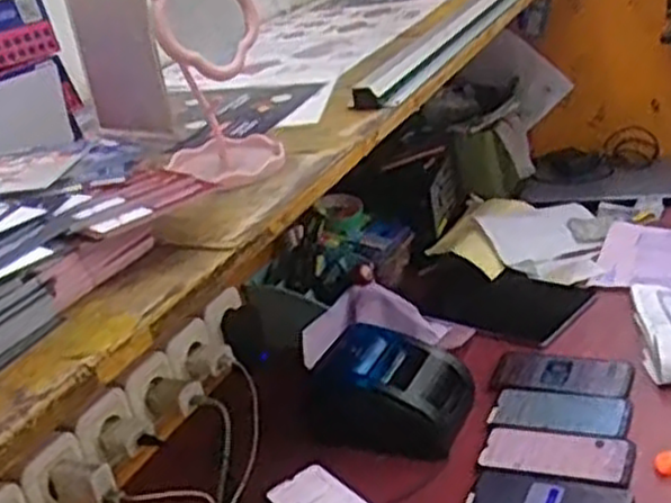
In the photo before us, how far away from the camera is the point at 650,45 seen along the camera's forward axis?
162.2cm

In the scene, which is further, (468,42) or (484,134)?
(484,134)

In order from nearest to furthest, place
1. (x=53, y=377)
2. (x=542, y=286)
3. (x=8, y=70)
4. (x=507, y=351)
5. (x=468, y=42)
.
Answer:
(x=53, y=377) < (x=8, y=70) < (x=468, y=42) < (x=507, y=351) < (x=542, y=286)

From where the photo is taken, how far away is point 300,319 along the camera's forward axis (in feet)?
4.104

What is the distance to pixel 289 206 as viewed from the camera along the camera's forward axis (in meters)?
0.652

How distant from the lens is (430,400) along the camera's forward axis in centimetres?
101.1

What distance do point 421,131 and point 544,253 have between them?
336 millimetres

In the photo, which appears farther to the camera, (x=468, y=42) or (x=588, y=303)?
(x=588, y=303)

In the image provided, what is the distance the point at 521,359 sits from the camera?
1.141 meters

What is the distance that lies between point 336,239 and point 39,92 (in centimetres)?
70.8

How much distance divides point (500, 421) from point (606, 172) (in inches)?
31.91

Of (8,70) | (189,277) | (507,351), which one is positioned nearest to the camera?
(189,277)

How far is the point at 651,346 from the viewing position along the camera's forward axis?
3.635ft

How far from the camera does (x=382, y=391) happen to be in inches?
39.82

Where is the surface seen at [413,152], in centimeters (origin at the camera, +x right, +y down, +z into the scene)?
(13.8, -17.5, 150.9)

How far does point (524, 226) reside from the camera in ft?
4.841

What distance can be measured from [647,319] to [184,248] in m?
0.800

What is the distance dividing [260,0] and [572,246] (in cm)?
69.7

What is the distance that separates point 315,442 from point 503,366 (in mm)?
283

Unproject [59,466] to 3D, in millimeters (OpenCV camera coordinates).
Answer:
(-290, 226, 919)

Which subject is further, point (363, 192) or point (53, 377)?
point (363, 192)

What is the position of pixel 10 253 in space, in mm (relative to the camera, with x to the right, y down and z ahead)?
(-175, 1, 471)

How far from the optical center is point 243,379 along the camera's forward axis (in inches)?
42.72
